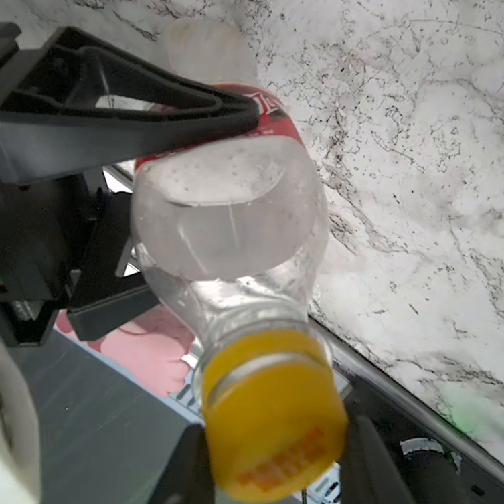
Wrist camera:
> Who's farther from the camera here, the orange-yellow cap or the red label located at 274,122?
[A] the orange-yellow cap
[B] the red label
B
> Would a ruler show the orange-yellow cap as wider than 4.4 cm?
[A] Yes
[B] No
B
